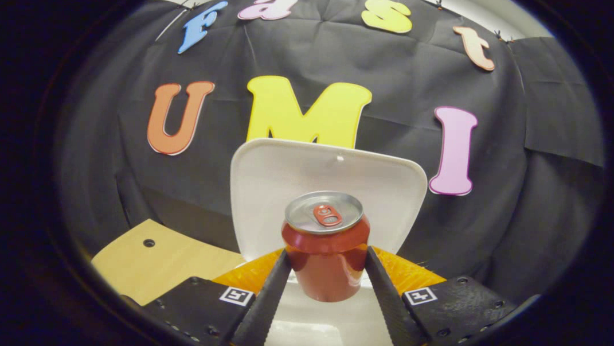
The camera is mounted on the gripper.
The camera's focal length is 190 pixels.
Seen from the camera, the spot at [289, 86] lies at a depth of 17.6 in.
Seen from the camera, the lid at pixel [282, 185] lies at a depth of 6.5 in.
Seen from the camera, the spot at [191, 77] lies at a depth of 18.5 in.
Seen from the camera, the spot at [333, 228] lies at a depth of 4.0 in.
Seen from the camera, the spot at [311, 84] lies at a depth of 17.3 in.
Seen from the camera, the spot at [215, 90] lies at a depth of 18.8 in.
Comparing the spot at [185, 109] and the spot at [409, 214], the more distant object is the spot at [185, 109].
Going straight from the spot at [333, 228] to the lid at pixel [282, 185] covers 3.1 in.
